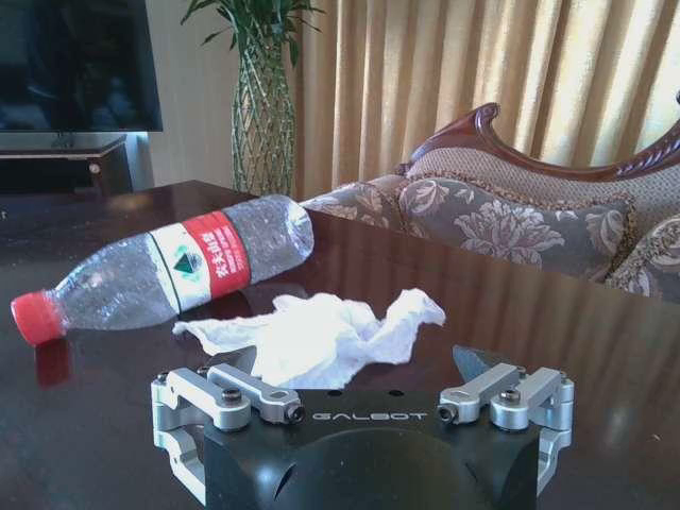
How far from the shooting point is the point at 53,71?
189.0 centimetres

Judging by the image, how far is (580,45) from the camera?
1.673 meters

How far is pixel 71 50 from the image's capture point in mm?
1877

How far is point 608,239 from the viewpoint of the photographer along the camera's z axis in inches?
45.52

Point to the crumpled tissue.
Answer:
(320, 333)

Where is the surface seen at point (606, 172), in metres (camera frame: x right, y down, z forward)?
(0.870, -0.273, 1.322)

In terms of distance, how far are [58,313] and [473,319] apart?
287 mm

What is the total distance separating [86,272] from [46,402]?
0.085 metres

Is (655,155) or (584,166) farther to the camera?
(584,166)

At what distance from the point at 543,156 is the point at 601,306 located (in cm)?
179.9

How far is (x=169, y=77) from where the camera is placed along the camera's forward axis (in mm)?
2371

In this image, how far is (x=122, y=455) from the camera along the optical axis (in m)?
0.194

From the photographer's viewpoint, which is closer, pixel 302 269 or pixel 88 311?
pixel 88 311

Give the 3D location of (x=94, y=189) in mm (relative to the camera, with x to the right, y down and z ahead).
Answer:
(-1214, -343, 2079)

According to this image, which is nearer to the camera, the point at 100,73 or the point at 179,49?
the point at 100,73

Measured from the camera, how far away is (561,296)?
0.343 meters

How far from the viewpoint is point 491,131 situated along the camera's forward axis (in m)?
1.506

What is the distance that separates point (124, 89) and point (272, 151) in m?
0.778
